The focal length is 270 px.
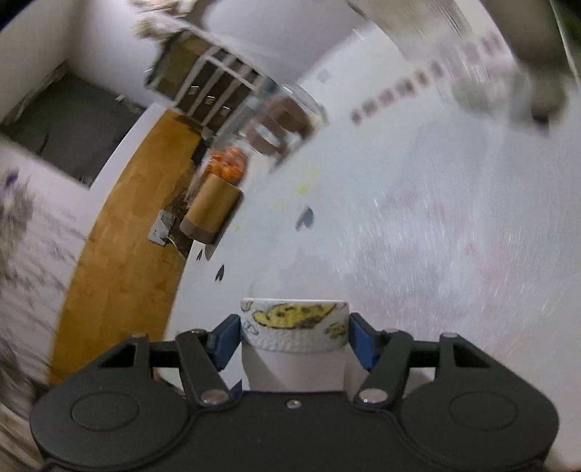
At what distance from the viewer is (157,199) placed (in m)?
1.156

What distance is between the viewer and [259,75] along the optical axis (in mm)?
1061

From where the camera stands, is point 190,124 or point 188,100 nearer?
point 188,100

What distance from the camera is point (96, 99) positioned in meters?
1.070

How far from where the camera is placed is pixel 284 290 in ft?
0.872

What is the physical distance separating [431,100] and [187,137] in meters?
1.453

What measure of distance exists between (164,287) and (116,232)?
1.089ft

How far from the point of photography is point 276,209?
0.355 metres

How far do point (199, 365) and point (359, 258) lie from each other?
0.161 metres

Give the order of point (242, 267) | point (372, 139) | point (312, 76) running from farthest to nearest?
point (312, 76)
point (242, 267)
point (372, 139)

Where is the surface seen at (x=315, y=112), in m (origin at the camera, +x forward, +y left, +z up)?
(0.377, -0.029, 0.216)

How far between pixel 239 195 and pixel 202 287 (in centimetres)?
18.2

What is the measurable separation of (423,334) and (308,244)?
151mm

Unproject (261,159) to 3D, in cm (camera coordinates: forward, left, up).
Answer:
(49.6, 6.7, 17.9)

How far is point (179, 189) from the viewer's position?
124.1 cm

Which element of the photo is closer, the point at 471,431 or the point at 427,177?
the point at 471,431

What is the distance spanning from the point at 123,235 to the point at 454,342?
4.094ft

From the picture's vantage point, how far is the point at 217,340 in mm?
99

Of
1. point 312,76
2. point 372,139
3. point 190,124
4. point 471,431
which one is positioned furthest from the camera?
point 190,124

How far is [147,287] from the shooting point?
1037mm

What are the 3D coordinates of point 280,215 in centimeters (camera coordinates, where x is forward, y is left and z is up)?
(33.7, 2.0, 4.5)

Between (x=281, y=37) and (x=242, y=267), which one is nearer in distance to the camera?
(x=242, y=267)

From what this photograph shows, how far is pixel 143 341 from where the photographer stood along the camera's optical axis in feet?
0.259
